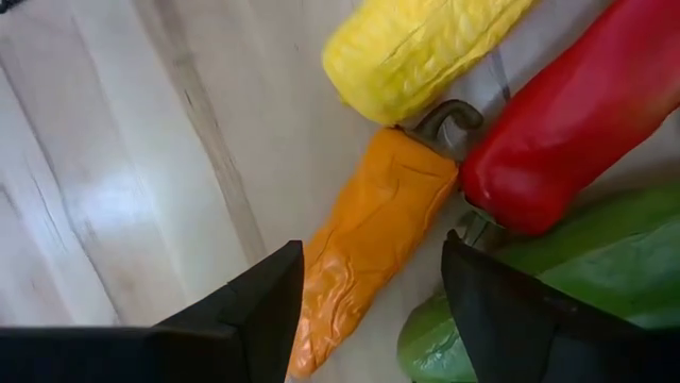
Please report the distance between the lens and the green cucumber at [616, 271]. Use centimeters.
10.1 cm

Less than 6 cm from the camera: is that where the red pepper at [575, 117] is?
Nope

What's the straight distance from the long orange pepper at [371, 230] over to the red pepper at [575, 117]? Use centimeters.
6.9 cm

